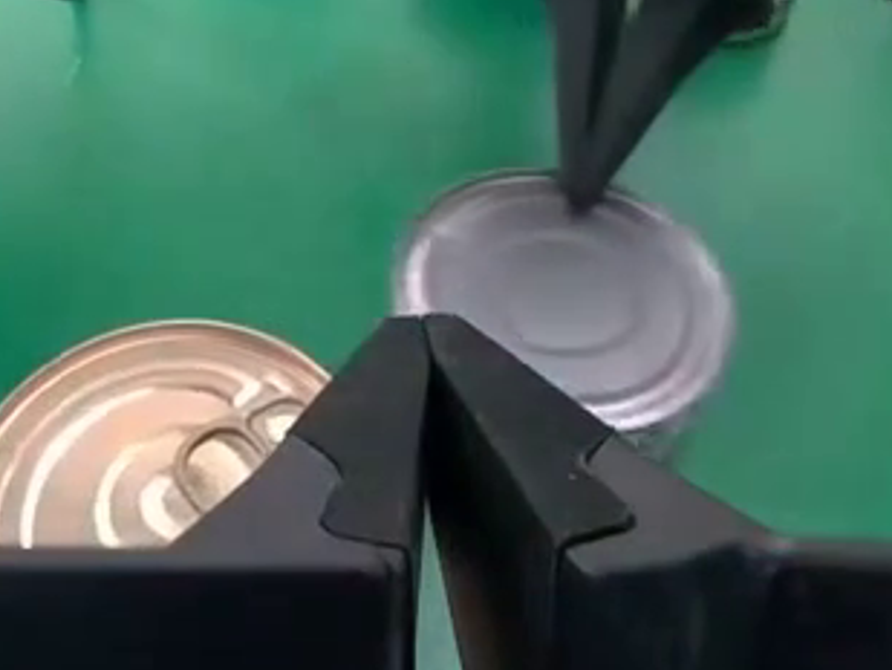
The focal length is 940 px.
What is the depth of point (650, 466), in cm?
6.8
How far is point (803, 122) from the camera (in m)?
0.333
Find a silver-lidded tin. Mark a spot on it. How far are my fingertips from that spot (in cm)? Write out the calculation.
Where the fingertips would meet: pixel (431, 362), depth: about 11.0 cm
Silver-lidded tin: pixel (590, 290), depth: about 25.0 cm
Ahead = object depth - fingertip depth = 25.0 - 11.0 = 14.0 cm
Right of the fingertips: about 5.6 cm
Down from the fingertips: about 0.6 cm
Distance = sqrt(ahead^2 + right^2 + down^2) = sqrt(14.0^2 + 5.6^2 + 0.6^2) = 15.1 cm
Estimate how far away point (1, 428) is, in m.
0.198
